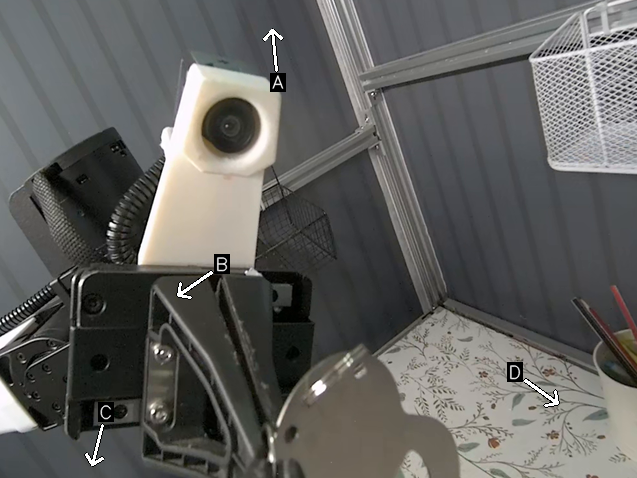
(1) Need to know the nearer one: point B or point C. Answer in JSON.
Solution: {"answer": "point B"}
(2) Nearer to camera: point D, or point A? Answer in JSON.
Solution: {"answer": "point D"}
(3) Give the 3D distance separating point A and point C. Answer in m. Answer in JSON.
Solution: {"answer_m": 0.777}
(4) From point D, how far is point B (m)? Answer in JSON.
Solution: {"answer_m": 0.665}
